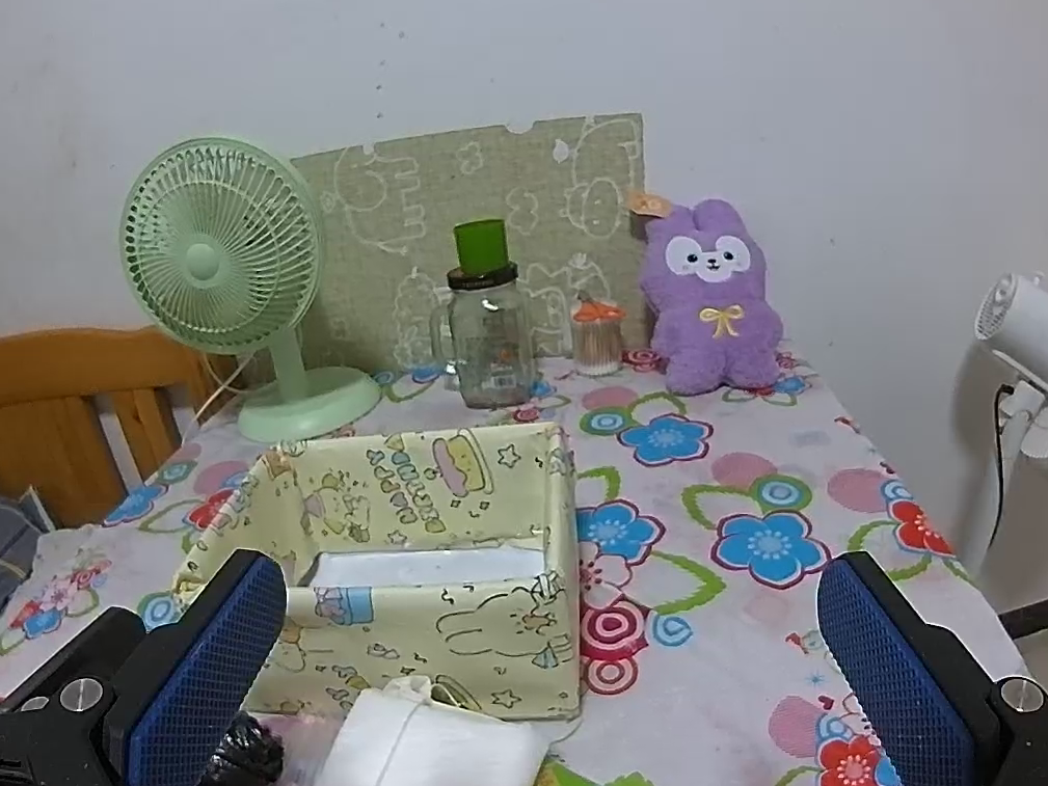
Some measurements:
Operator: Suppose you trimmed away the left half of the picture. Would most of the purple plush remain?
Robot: yes
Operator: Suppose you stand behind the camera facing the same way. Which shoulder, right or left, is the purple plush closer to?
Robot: right
